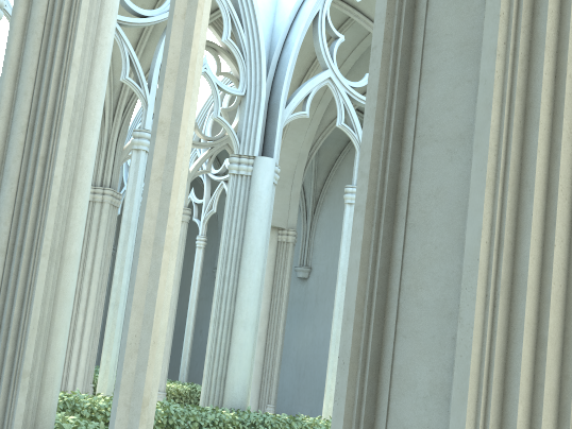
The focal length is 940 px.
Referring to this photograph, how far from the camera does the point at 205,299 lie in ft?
91.1

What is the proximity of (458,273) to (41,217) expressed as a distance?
3456 millimetres

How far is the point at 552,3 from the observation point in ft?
7.50

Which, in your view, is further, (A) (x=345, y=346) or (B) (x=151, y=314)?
(B) (x=151, y=314)

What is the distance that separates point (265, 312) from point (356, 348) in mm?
15220

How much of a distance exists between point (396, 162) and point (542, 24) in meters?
0.53

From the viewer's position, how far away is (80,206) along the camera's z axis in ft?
18.5

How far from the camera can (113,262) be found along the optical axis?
97.6ft

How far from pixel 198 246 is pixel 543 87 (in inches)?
722

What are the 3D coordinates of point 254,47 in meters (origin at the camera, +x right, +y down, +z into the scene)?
(-0.41, -2.16, 12.12)

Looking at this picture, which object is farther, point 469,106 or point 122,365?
point 122,365

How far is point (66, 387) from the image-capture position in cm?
1517

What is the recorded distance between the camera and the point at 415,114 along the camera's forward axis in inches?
101

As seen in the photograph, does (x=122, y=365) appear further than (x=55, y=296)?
No

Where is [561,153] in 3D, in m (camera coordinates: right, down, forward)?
(0.63, -0.14, 2.22)

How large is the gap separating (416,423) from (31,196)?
11.5 ft

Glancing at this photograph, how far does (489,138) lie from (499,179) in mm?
100

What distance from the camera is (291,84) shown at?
17.5 metres

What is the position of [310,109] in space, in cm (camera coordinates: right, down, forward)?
(46, -197, 1779)

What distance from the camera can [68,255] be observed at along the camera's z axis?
219 inches

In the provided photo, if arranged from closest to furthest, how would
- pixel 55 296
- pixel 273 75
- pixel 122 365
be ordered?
1. pixel 122 365
2. pixel 55 296
3. pixel 273 75

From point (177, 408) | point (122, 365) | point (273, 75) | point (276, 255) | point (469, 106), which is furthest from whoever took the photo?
point (276, 255)

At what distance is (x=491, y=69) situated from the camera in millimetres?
2278
